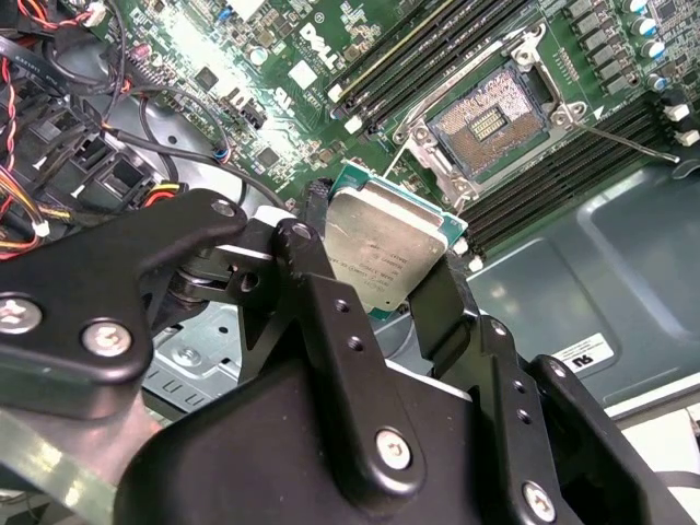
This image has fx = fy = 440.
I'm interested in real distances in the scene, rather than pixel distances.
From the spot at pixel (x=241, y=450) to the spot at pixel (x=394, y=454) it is 2.2 centimetres.
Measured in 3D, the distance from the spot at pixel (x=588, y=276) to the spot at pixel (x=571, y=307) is 2.4 centimetres.
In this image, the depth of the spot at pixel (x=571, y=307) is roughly 25.5 centimetres.
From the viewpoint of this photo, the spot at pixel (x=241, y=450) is 6.1 centimetres away.
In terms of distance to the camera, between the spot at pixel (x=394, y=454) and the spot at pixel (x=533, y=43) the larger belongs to the spot at pixel (x=533, y=43).
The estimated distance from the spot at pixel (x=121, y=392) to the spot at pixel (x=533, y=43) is 26.4 centimetres.
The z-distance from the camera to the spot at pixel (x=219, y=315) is 25.7 centimetres.
